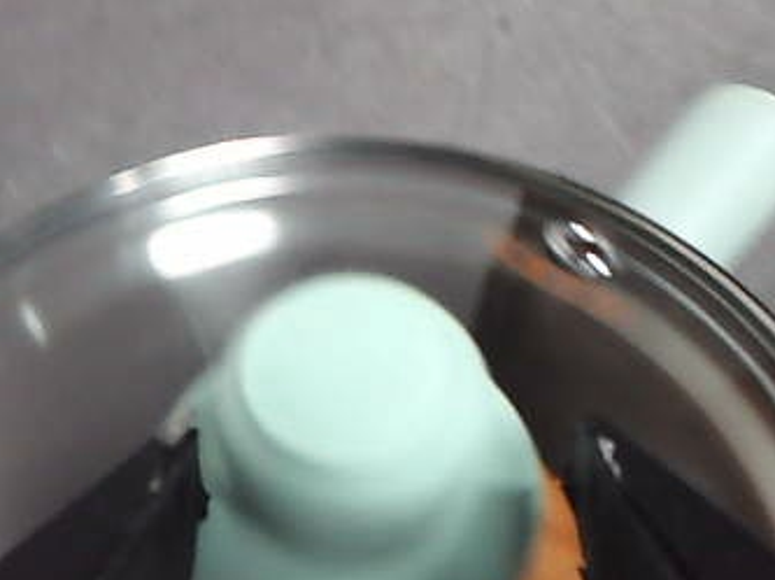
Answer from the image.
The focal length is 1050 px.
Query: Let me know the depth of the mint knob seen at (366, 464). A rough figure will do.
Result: Approx. 11 cm.
